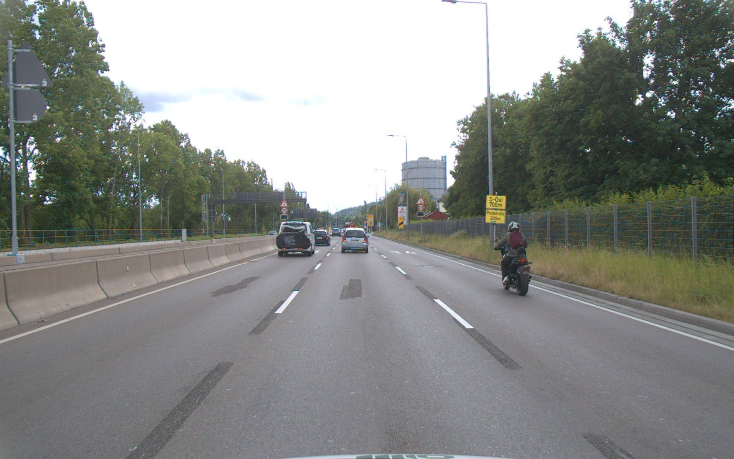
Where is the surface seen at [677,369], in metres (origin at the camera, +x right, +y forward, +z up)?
(3.37, 6.84, -1.51)

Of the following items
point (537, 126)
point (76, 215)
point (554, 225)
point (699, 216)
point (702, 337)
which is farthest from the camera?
point (76, 215)

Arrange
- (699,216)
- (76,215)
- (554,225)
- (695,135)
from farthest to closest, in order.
(76,215)
(695,135)
(554,225)
(699,216)

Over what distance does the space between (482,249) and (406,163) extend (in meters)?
39.6

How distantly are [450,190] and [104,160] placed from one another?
133ft

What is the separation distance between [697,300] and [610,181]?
80.7ft

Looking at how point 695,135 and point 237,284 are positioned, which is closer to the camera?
point 237,284

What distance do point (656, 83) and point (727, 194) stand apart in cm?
1885

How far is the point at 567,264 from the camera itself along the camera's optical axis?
1869cm

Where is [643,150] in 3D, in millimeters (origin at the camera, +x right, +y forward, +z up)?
(17244, 39261, 4558)

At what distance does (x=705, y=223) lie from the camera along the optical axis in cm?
1737

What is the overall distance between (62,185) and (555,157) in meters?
44.0

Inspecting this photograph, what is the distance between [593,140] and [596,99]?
356 centimetres

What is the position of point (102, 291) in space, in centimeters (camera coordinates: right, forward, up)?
(-565, 1292, -130)

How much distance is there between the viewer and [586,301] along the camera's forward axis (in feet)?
44.2

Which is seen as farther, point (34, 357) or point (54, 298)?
point (54, 298)

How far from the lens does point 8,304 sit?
9.49m

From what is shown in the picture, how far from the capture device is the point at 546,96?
144 ft

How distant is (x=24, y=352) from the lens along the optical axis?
7637mm

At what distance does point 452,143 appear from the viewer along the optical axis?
2600 inches

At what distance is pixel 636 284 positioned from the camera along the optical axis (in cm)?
1350

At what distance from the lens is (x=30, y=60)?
1082cm

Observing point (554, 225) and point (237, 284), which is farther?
point (554, 225)
